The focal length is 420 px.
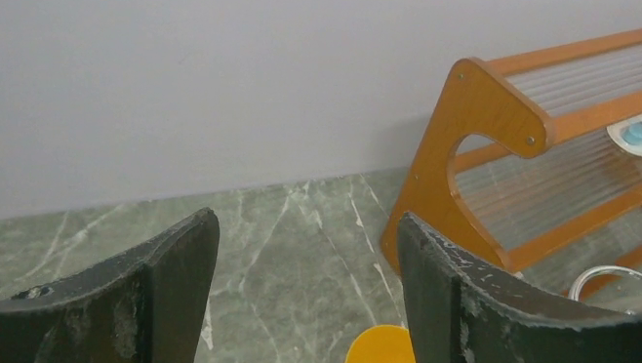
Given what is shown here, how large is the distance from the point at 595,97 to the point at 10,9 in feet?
1.764

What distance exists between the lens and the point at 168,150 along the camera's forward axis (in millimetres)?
544

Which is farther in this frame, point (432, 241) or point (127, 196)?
point (127, 196)

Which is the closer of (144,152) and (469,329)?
(469,329)

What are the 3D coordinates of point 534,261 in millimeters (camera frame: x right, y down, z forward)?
(208, 78, 410)

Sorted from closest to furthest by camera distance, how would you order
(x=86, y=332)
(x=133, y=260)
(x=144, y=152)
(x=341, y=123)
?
1. (x=86, y=332)
2. (x=133, y=260)
3. (x=144, y=152)
4. (x=341, y=123)

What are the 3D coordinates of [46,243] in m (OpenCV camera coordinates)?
(-0.341, 0.077, 0.524)

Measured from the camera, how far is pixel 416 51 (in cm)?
53.5

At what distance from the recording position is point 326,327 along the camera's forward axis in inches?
19.72

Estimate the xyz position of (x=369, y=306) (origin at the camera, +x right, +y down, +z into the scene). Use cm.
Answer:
(6.0, 15.5, 52.5)

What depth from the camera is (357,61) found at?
0.523 m

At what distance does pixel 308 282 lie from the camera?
0.537m

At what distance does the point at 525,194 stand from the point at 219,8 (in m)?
0.514

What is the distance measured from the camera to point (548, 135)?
310 millimetres

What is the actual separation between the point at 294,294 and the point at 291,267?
37 millimetres

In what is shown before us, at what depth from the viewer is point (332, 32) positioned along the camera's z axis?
0.483 meters

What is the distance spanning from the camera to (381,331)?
1.109 feet

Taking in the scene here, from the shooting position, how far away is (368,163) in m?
0.667

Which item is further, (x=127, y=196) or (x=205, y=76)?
(x=127, y=196)

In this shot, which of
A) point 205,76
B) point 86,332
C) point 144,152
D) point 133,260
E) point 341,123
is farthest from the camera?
point 341,123

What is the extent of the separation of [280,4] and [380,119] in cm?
22.9

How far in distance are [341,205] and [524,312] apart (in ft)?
1.843

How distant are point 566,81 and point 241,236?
0.417 meters
